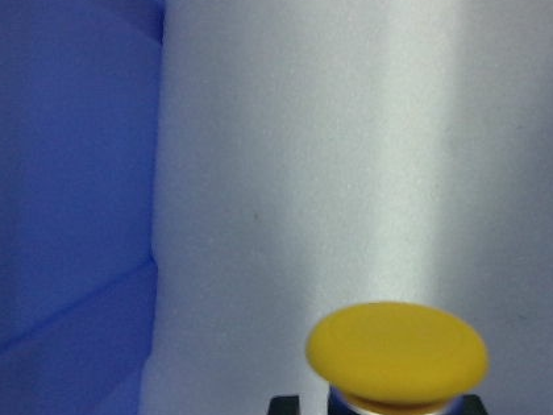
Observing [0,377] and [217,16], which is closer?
[0,377]

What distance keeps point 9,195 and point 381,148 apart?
118mm

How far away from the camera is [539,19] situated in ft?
0.633

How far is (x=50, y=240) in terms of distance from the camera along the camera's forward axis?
138mm

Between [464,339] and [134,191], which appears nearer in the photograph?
[464,339]

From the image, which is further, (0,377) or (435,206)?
(435,206)

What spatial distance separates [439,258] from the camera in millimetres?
200

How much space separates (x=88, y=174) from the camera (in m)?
0.155

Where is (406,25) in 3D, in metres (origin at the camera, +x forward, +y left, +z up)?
(0.197, -0.042, 0.059)

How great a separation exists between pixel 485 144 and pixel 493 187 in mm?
15

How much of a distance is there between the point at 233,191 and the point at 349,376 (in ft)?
0.290

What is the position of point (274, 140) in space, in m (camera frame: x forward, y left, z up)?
(0.203, 0.001, 0.022)

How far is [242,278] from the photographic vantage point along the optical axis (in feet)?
0.679

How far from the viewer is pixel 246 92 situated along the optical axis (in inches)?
7.98

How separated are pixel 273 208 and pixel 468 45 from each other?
0.273 ft

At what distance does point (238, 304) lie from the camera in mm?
208

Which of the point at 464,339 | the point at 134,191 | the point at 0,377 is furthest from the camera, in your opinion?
the point at 134,191

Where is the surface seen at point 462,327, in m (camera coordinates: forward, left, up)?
(0.148, -0.046, -0.030)

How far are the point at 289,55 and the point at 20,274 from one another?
0.112m

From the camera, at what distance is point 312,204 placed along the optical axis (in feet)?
0.667

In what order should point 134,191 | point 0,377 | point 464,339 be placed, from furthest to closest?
1. point 134,191
2. point 464,339
3. point 0,377

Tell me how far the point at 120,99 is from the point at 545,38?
13.4 centimetres

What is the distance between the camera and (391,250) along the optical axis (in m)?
0.202
